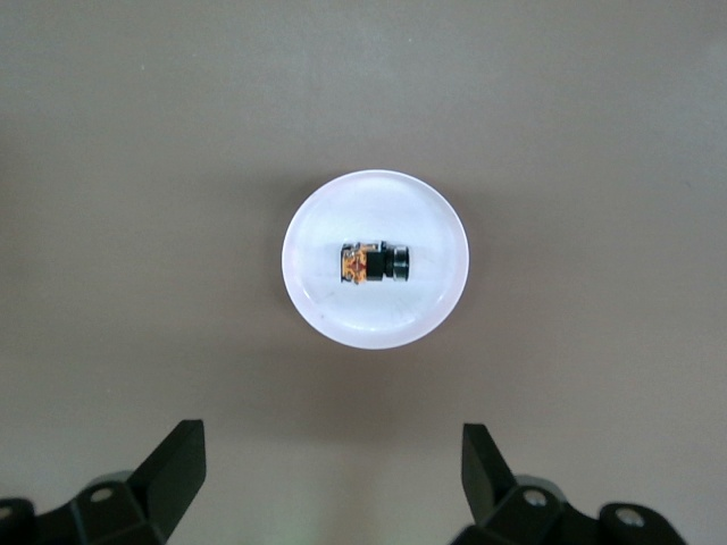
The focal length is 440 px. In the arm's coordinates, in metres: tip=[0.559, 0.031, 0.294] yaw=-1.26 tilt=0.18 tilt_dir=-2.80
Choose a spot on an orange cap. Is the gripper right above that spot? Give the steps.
Orange cap: pixel (373, 263)
Going straight down, the gripper lands at: (350, 253)
Error right in the image ≈ 0.022 m
Error up in the image ≈ -0.010 m
Image right, in the arm's axes = (cos(yaw), sin(yaw)) = (cos(-1.26), sin(-1.26)) = (0.306, -0.952)
Image up, in the arm's axes = (-sin(yaw), cos(yaw)) = (0.952, 0.306)
Move = error right × image right + error up × image up = 0.022 × (0.306, -0.952) + (-0.010) × (0.952, 0.306) = (-0.003, -0.024) m
Target = tip + move = (0.559, 0.031) + (-0.003, -0.024) = (0.556, 0.007) m
Length of the move = √((-0.003)² + (-0.024)²) = 0.024 m
Lined up (within 0.02 m)? 0.024 ≥ 0.02, so no
